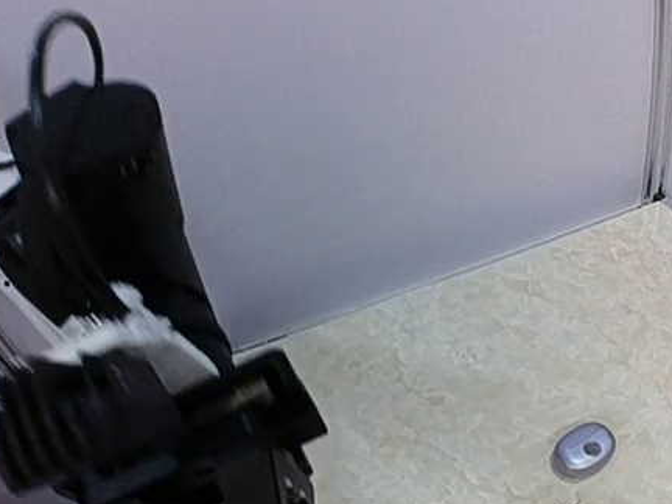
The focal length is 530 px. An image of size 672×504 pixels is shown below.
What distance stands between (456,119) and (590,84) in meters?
0.209

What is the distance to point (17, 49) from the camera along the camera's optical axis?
1.528 feet

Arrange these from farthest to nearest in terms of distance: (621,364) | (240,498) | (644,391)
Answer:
1. (621,364)
2. (644,391)
3. (240,498)

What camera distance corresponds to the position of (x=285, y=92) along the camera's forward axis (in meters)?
0.571

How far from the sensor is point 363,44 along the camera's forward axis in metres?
0.559

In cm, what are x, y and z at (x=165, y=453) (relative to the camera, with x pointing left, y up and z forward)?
(5.6, -6.5, 15.8)

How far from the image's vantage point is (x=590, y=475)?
429mm

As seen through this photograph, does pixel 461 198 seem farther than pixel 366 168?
Yes

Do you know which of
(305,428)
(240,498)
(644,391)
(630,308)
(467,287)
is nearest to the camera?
(240,498)

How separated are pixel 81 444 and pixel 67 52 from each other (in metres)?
0.517

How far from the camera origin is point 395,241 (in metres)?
0.717

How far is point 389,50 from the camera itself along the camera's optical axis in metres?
0.570

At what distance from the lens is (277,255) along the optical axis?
0.685 m

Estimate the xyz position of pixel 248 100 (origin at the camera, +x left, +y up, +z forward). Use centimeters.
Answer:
(9.8, 16.7, 56.6)

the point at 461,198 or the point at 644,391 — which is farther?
the point at 461,198

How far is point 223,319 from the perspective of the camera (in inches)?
28.29

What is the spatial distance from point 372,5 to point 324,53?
0.075 m

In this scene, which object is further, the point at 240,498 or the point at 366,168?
the point at 366,168

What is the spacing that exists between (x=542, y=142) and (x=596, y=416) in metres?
0.381

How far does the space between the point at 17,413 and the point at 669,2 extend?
2.651 ft

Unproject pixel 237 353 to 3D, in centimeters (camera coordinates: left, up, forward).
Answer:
(13.2, -13.4, 68.7)

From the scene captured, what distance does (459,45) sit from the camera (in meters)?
0.584

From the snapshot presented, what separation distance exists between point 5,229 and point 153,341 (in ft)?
0.565
